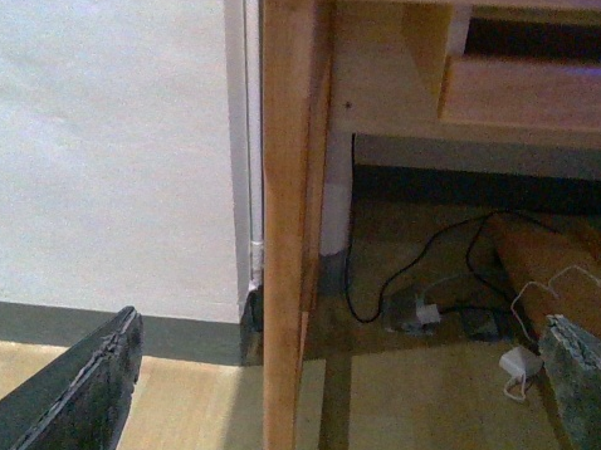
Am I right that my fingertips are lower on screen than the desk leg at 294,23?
Yes
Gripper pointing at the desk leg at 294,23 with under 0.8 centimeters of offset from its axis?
No
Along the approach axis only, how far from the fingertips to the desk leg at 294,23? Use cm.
30.1 centimeters
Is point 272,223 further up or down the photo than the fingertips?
Up
